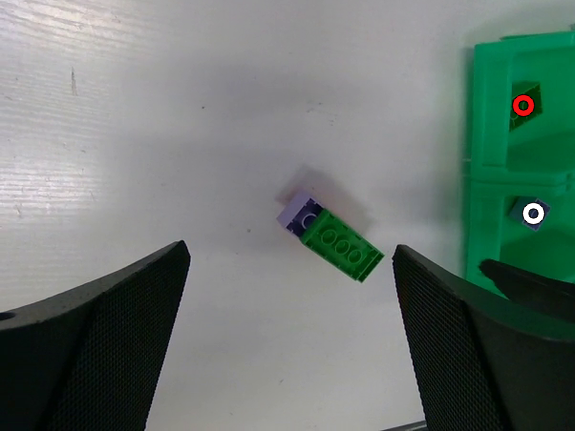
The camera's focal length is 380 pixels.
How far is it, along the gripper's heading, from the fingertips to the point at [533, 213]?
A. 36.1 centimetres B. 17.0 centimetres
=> B.
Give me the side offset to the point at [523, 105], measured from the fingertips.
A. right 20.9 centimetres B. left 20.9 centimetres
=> A.
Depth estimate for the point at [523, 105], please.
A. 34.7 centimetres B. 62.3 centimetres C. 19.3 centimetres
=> A.
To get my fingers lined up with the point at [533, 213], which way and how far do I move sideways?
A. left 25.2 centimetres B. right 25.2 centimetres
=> B.
